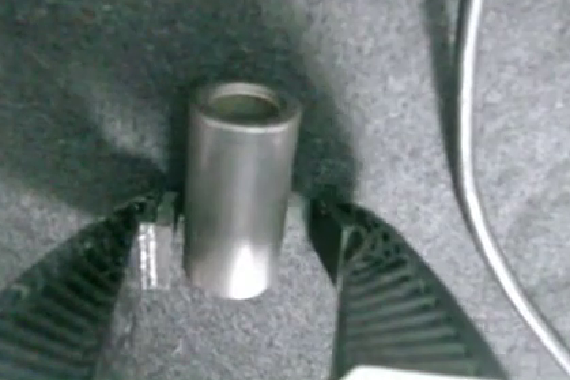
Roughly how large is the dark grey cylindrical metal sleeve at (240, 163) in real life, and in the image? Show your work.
Real size: about 4.8 cm
Edges: (227, 296), (248, 84)
Size in the image = sqrt((248 - 227)^2 + (296 - 84)^2) = 213 px
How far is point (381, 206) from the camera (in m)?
0.152
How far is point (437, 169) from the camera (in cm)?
14.7
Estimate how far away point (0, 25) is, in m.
0.140
